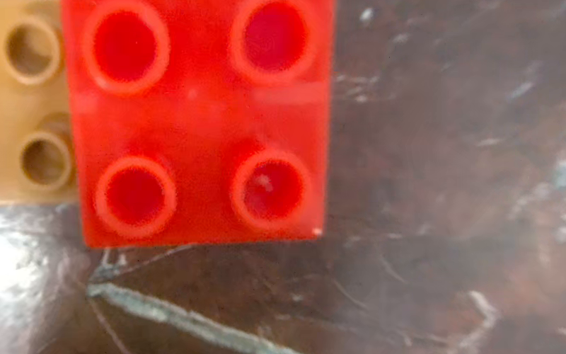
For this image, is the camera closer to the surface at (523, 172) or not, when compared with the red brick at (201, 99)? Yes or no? No
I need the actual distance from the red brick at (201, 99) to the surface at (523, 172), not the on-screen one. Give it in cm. 7.1 centimetres
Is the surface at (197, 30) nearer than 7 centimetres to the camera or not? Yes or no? Yes
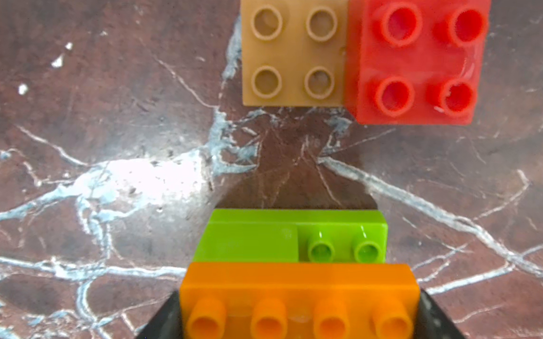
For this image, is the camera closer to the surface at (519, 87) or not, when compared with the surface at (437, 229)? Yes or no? Yes
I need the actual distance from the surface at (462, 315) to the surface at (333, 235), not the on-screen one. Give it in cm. 7.8 centimetres
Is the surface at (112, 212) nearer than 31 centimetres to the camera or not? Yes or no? Yes
